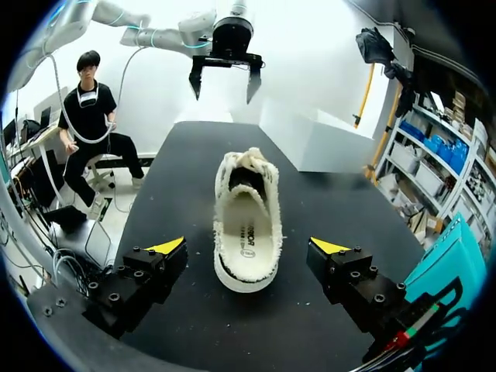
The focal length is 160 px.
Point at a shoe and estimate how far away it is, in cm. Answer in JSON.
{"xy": [246, 221], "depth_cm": 20.9}
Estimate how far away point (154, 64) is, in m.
0.95
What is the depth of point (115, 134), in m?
0.93
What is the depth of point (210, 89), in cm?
124.4
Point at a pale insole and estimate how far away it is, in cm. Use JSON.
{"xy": [246, 238], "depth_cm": 19.3}
